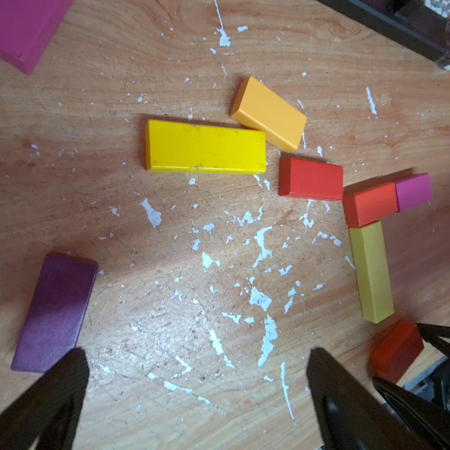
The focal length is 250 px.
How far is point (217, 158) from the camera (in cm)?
17.7
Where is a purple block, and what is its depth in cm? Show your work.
Pixel: (56, 311)
Endpoints: (29, 308), (81, 324)
Size in the image = sqrt((81 - 29)^2 + (324 - 308)^2) = 54 px
Actual size ≈ 2.8 cm
Distance = focal length * actual size / size in the image = 250 * 2.8 / 54 = 13.0 cm
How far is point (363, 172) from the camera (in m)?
0.255
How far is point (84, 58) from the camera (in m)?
0.158
